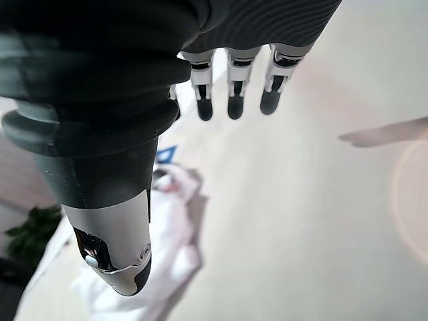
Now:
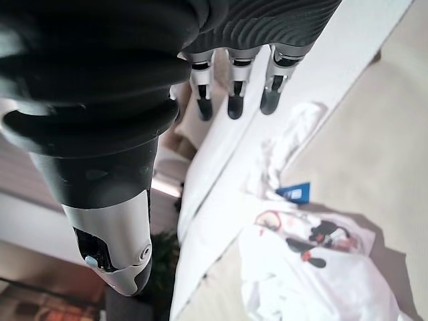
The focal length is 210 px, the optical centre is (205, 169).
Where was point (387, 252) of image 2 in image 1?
[202, 199]
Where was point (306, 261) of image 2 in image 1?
hidden
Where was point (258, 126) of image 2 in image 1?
hidden
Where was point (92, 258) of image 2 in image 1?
on the gripper
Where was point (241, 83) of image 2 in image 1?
on the gripper
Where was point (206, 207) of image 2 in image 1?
hidden
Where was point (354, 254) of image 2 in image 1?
[168, 195]
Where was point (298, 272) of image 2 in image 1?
hidden
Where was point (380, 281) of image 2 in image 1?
[182, 220]
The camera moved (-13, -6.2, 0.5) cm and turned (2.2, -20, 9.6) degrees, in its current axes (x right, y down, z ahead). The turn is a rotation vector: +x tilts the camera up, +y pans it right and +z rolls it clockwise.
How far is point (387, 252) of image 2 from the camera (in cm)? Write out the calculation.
Match in image 1: (202, 199)
Lens distortion: small
Corrected for the turn = (202, 199) rotated by (-2.2, 20, -9.6) degrees = (284, 203)
Shift in x = 284 − 387 = -103 px
Pixels from centre = 284 − 205 = 79 px
Depth = (focal length × move right − pixels from centre × move ahead) / shift = (210 × (-13) − 79 × 0.5) / (-103) = (-2730 − 39.5) / (-103) = -2769.5 / (-103) = 26.9 cm
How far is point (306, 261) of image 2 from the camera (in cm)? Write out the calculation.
Match in image 1: hidden, so can't triangulate
Depth ≈ 28.5 cm
